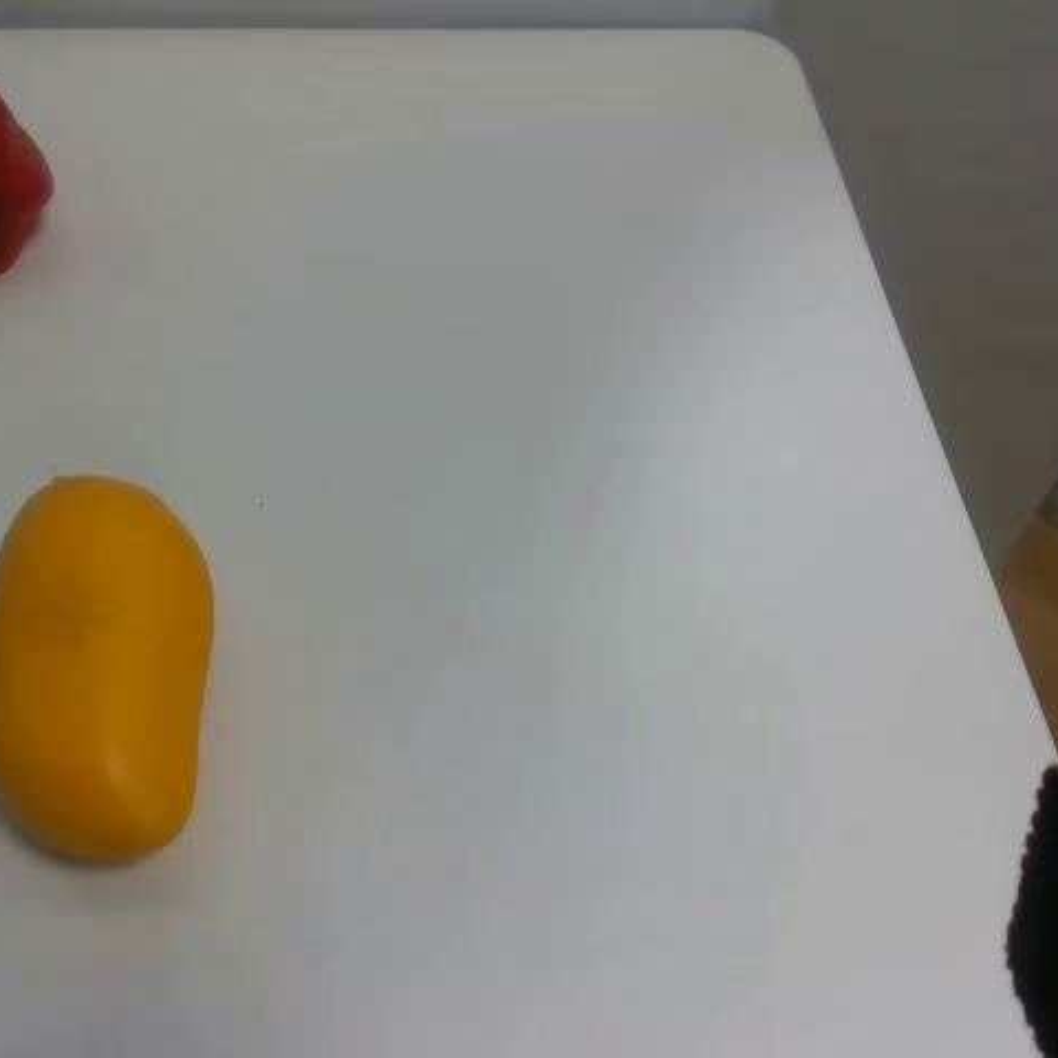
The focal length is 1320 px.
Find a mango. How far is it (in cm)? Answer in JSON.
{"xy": [100, 607], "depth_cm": 37.4}
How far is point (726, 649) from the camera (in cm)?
43.3
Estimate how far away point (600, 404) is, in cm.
50.1
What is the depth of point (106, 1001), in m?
0.360
